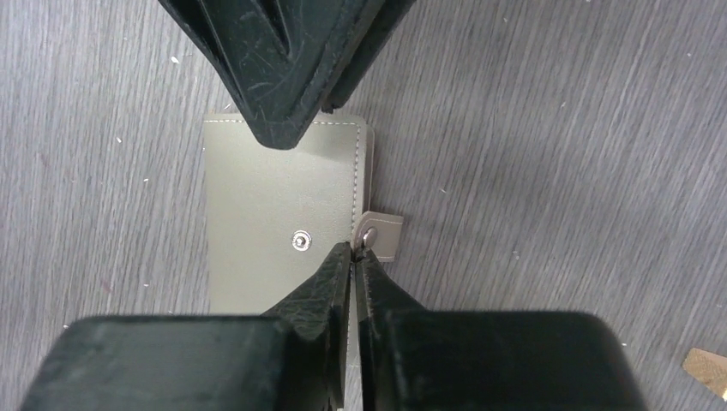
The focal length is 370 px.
<question>nearer the camera? pixel (260, 258) or pixel (75, 208)
Tell me briefly.</question>
<answer>Pixel (260, 258), by the look of it.</answer>
<question>please estimate depth for pixel (697, 372)
(Unit: cm) Tell me briefly.</question>
<answer>Looks like 18.0 cm.</answer>
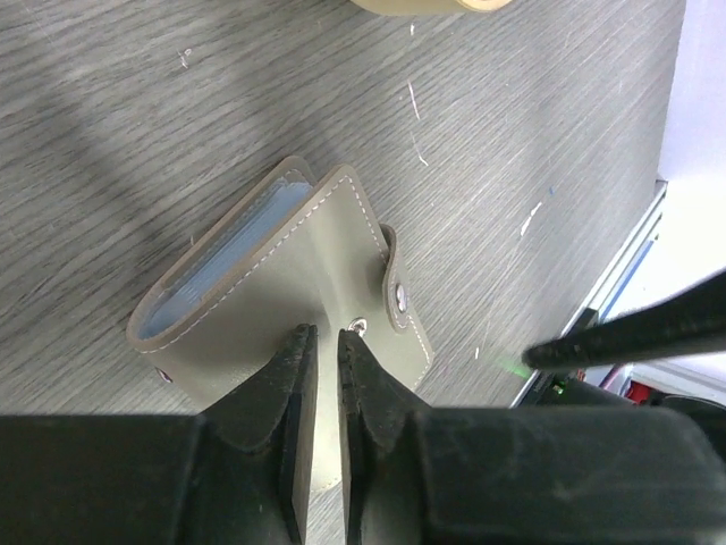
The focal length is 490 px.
<question>nearer the camera? pixel (642, 324) or pixel (479, 139)
Tell me briefly.</question>
<answer>Pixel (642, 324), by the look of it.</answer>
<question>please estimate depth for pixel (137, 161)
(Unit: cm) Tell me briefly.</question>
<answer>Looks like 11.7 cm.</answer>
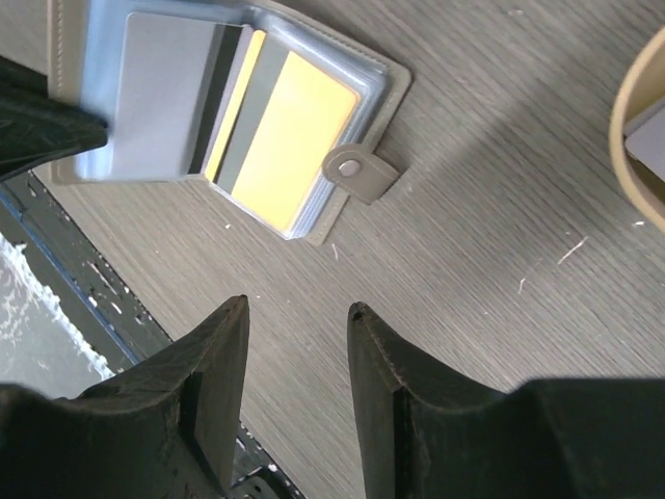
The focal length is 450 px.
<question>nearer the camera? pixel (620, 74) or pixel (354, 37)
Tell me briefly.</question>
<answer>Pixel (620, 74), by the look of it.</answer>
<question>please estimate depth for pixel (644, 336)
(Unit: cm) Tell me briefly.</question>
<answer>Looks like 19.0 cm.</answer>
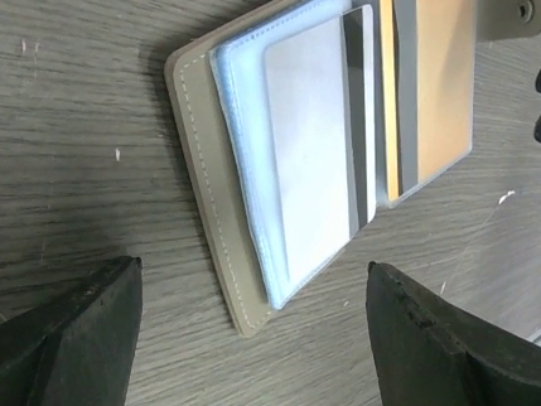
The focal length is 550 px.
<question>nearer the camera? pixel (112, 288) or pixel (476, 405)
Tell me briefly.</question>
<answer>Pixel (476, 405), by the look of it.</answer>
<question>please estimate depth for pixel (365, 261)
(Unit: cm) Tell me briefly.</question>
<answer>Looks like 24.9 cm.</answer>
